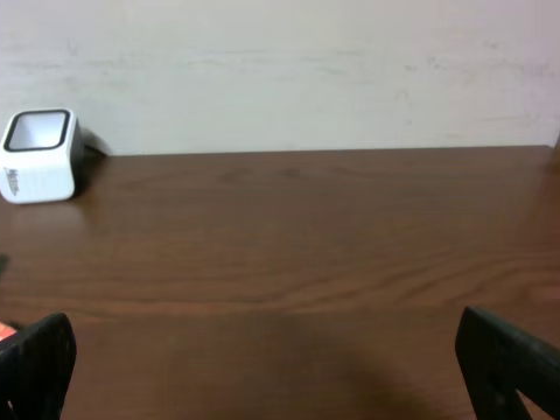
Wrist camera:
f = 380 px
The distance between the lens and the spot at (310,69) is 55 centimetres.
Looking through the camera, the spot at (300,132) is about 60 centimetres away.
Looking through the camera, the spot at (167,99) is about 55 centimetres away.
